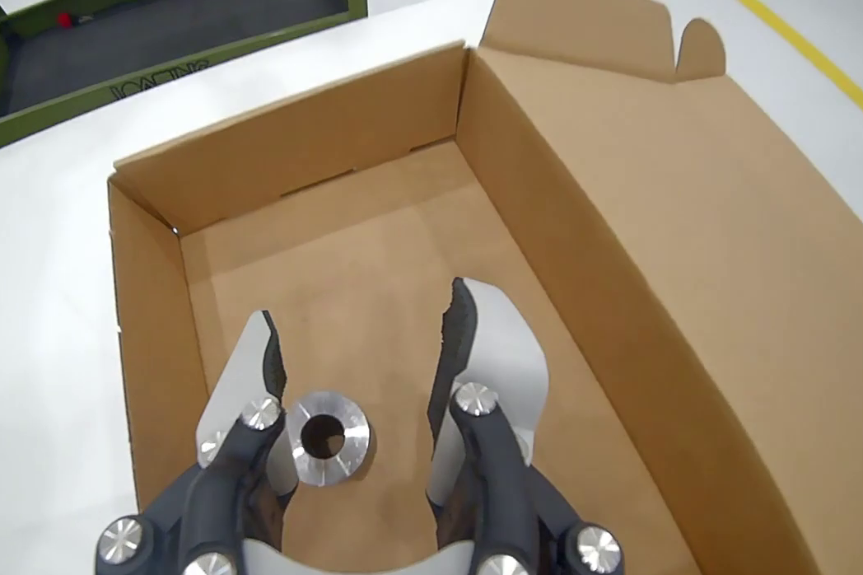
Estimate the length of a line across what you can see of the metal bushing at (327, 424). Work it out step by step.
Physical size ≈ 3.7 cm
Endpoints: (318, 390), (342, 481)
Size in pixels = √((342 − 318)² + (481 − 390)²) = 94 px
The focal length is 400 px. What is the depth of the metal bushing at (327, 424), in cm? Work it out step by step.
Depth = focal length × physical size ÷ size in pixels = 400 × 3.7 ÷ 94 = 15.7 cm
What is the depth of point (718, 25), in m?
1.142
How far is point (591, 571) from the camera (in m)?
0.064
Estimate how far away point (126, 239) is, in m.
0.206
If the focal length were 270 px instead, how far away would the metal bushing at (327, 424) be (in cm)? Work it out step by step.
Depth = focal length × physical size ÷ size in pixels = 270 × 3.7 ÷ 94 = 10.6 cm
